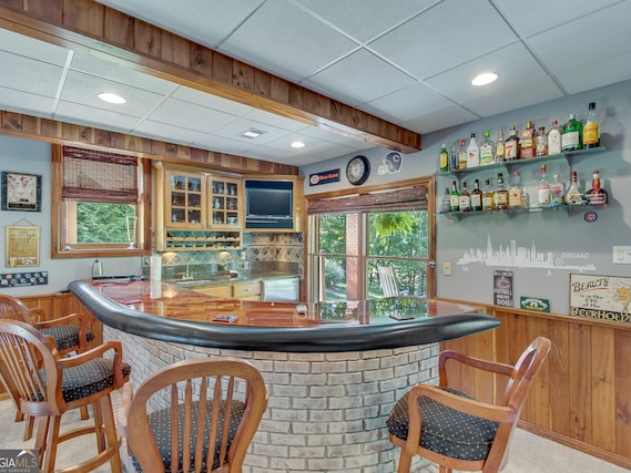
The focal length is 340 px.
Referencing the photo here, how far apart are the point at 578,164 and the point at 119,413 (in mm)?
3118

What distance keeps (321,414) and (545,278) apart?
2083mm

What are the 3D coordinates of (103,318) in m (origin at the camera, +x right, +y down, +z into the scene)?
(-1.29, 0.50, 2.12)

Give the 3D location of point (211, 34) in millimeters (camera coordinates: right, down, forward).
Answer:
(-555, -1077, 1848)

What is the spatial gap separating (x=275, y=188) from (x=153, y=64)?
3121 millimetres

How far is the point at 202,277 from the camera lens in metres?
4.62

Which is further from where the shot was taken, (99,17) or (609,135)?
(609,135)

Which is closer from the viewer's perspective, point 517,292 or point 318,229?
point 517,292

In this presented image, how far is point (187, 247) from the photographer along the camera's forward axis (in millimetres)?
4367

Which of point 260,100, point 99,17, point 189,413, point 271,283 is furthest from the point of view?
point 271,283

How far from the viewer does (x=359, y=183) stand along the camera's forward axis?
4.13 metres

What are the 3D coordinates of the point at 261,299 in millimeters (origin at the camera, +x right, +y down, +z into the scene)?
(-739, 863, 4712)

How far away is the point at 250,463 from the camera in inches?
70.5

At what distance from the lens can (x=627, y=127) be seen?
7.50 ft

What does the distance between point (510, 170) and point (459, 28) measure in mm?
1489

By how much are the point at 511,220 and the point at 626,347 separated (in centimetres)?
114

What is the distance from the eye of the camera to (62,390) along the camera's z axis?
5.50 feet

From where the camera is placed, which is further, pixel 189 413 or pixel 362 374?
pixel 362 374

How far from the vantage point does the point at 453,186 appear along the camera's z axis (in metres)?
3.20

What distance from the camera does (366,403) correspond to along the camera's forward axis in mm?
1775

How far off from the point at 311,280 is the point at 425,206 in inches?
86.1

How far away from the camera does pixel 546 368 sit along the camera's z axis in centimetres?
263

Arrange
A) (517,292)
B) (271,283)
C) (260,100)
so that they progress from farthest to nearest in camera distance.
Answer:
(271,283), (517,292), (260,100)
